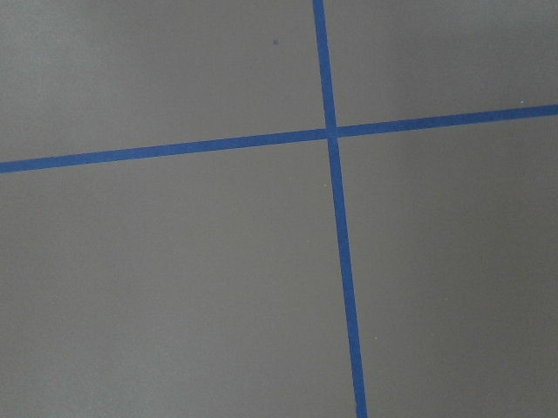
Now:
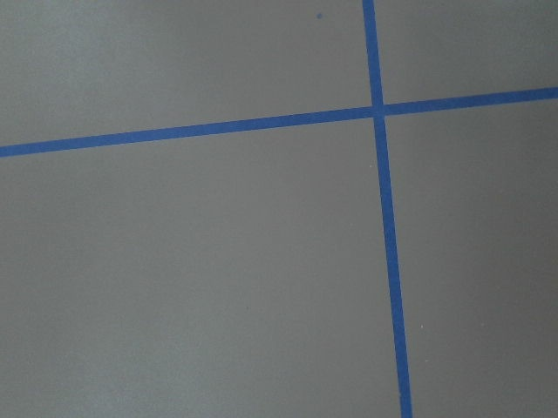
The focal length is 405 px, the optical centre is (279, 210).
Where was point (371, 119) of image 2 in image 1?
[325, 141]
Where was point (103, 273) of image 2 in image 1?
[63, 293]
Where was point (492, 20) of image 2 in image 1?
[436, 48]
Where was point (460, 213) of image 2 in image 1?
[410, 229]
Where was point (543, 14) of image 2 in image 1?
[483, 43]
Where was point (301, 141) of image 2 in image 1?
[258, 161]
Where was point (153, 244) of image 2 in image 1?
[113, 262]
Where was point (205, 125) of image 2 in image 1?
[165, 146]
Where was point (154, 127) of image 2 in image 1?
[115, 148]
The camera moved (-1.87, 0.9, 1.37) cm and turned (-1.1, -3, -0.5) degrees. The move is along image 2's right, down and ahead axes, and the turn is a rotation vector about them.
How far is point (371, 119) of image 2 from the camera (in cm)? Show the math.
Same point in image 1: (325, 141)
Lens distortion: small
With the camera's turn undone = (325, 141) rotated by (1.1, 3, 0.5) degrees = (347, 133)
Disparity in x = 347 − 371 = -24 px
Pixels from centre = 347 − 279 = 68 px
Depth = (focal length × move right − pixels from centre × move ahead) ÷ disparity = (405 × (-1.87) − 68 × 1.37) ÷ (-24) = (-757.35 − 93.16) ÷ (-24) = -850.51 ÷ (-24) = 35.4 cm
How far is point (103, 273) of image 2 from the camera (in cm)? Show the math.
Same point in image 1: (63, 293)
Lens distortion: small
With the camera's turn undone = (63, 293) rotated by (1.1, 3, 0.5) degrees = (90, 281)
Disparity in x = 90 − 103 = -13 px
Pixels from centre = 90 − 279 = -189 px
Depth = (focal length × move right − pixels from centre × move ahead) ÷ disparity = (405 × (-1.87) − (-189) × 1.37) ÷ (-13) = (-757.35 − (-258.93)) ÷ (-13) = -498.42 ÷ (-13) = 38.3 cm
